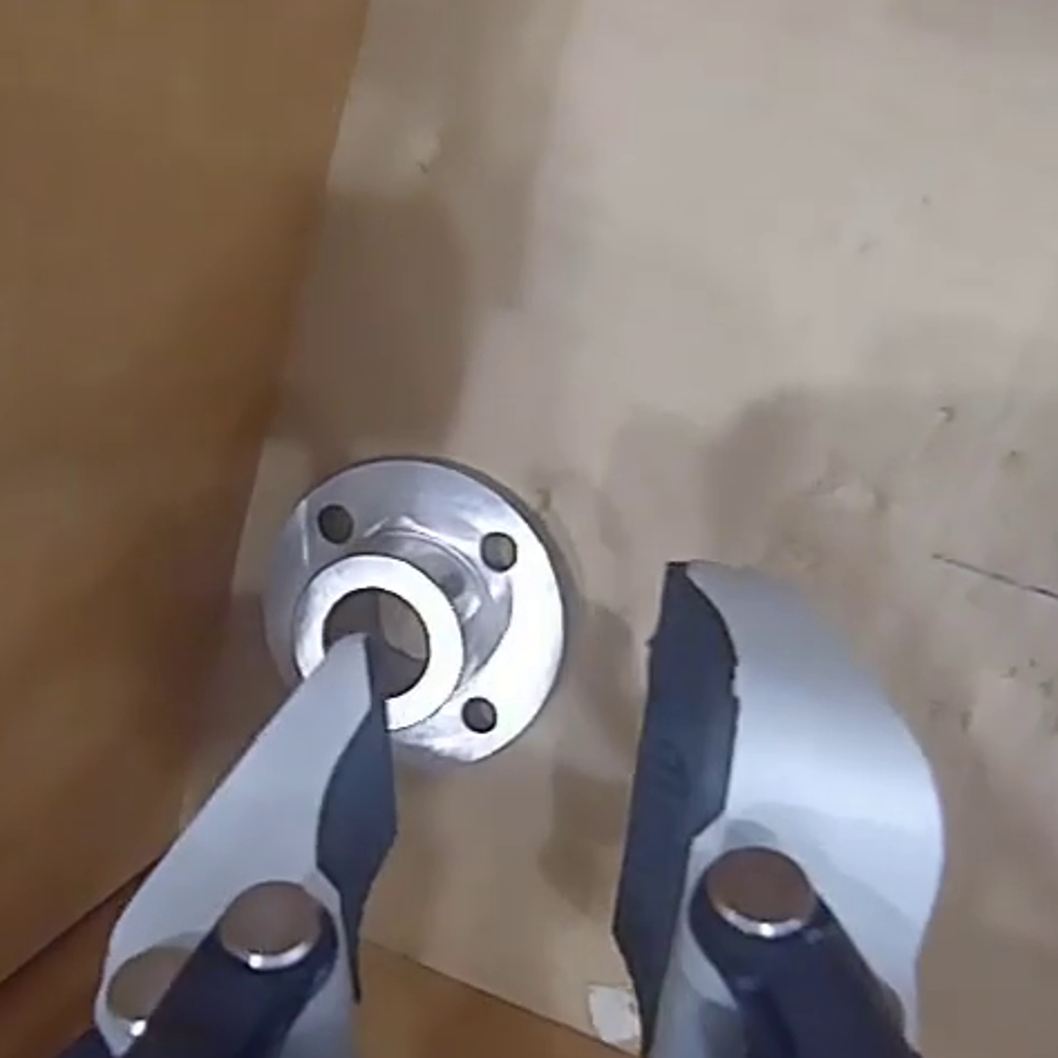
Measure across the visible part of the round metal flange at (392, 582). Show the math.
True size ≈ 5.6 cm
Edge pixels: (284, 523), (561, 674)
Size in the image = √((561 − 284)² + (674 − 523)²) = 315 px
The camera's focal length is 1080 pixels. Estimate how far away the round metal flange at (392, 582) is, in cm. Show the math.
Depth = focal length × true size / size in the image = 1080 × 5.6 / 315 = 19.2 cm
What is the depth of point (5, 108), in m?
0.107
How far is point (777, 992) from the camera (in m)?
0.079
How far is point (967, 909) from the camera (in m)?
0.187
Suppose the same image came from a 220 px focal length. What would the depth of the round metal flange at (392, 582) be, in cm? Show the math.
Depth = focal length × true size / size in the image = 220 × 5.6 / 315 = 3.9 cm
